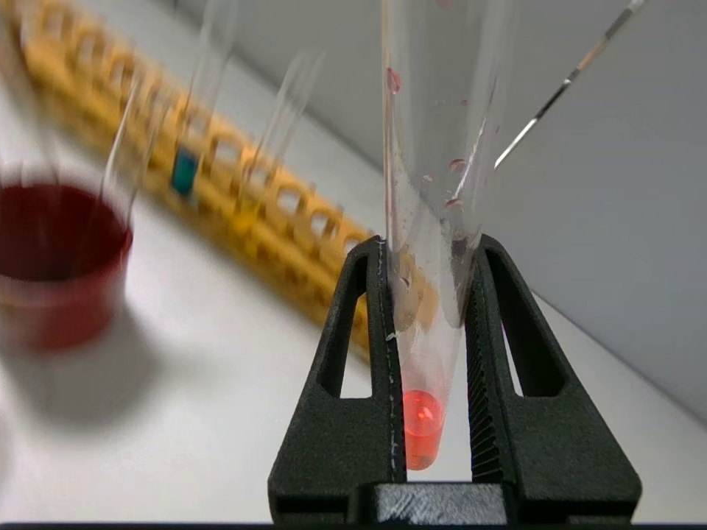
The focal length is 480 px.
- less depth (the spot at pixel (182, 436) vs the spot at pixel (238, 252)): spot at pixel (182, 436)
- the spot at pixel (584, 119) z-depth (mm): 410
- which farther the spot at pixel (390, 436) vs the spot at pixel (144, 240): spot at pixel (144, 240)
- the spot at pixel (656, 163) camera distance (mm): 401
